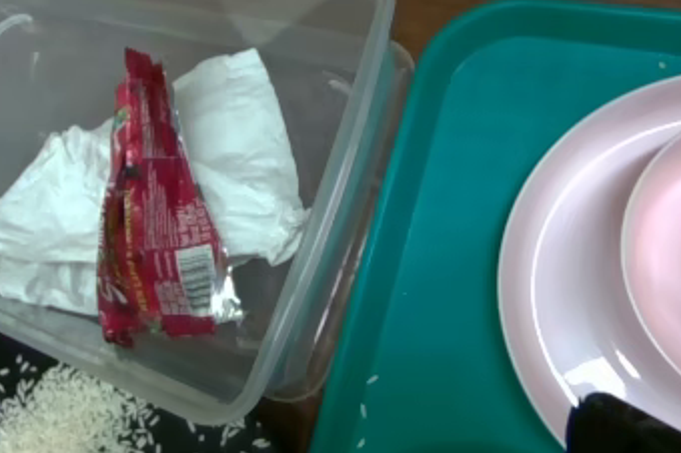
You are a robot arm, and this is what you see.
**Question:** Quick one: fingertip distance to the pale pink round plate at (x=581, y=349)? I need it in cm. Answer in a sentence.
**Answer:** From the fingertips, the distance to the pale pink round plate at (x=581, y=349) comes to 22.8 cm.

